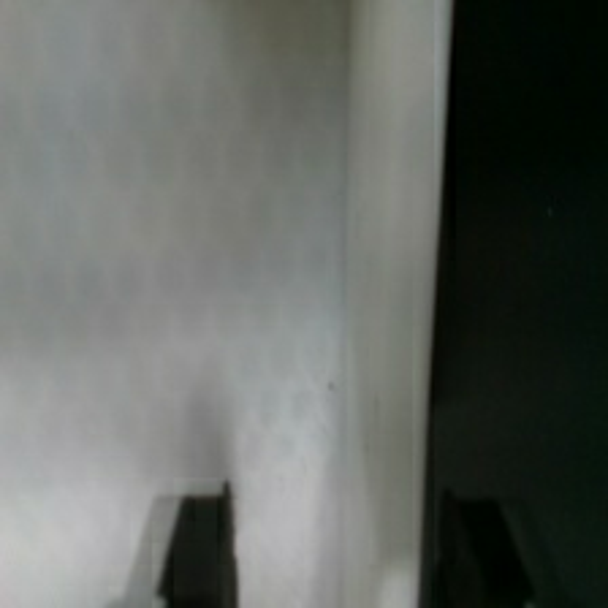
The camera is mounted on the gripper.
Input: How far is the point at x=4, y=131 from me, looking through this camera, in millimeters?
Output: 68 mm
